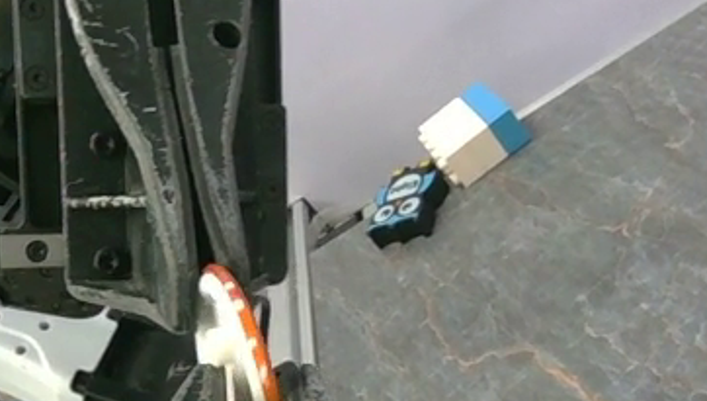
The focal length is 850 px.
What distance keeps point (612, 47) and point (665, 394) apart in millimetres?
387

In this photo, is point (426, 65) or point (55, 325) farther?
point (426, 65)

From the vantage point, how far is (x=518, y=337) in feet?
1.641

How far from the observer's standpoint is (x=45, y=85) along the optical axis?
215 millimetres

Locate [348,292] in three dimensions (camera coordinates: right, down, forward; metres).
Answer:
(-0.005, 0.070, 0.633)

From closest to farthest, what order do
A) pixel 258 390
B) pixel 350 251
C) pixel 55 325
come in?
pixel 258 390 < pixel 55 325 < pixel 350 251

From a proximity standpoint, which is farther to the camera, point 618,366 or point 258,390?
point 618,366

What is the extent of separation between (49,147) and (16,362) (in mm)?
245

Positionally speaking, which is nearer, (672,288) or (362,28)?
(672,288)

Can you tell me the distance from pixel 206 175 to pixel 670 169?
42.1cm

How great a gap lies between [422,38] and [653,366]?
0.363 metres

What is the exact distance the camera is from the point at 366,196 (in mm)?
784

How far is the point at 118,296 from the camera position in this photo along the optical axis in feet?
0.638

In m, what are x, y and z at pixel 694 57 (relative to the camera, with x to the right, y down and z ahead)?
(0.224, -0.092, 0.596)

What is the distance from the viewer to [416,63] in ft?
2.372

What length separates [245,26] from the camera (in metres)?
0.208

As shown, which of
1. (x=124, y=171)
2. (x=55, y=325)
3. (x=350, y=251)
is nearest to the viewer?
(x=124, y=171)

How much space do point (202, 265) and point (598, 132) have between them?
0.484 m

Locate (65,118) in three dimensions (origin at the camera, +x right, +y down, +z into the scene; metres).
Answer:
(-0.074, -0.021, 0.213)

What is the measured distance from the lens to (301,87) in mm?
723

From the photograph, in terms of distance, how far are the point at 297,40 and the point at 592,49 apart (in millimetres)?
243

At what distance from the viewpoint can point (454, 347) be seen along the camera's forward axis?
526mm

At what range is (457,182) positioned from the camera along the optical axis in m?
0.650
